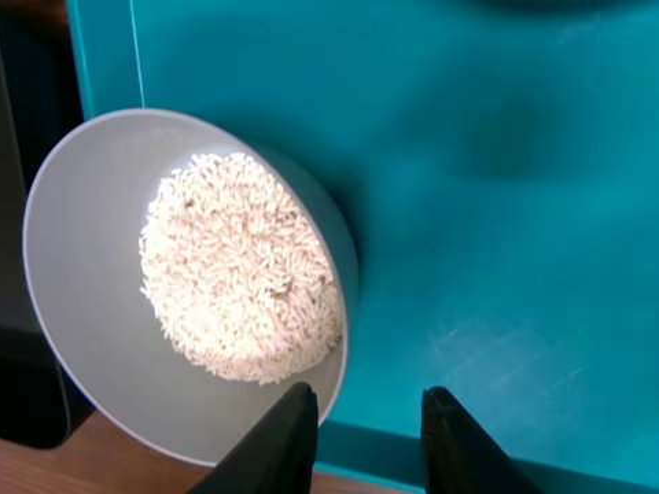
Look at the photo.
Could a parallel gripper set to 23 centimetres close around the rice bowl? Yes or no?
Answer: Yes
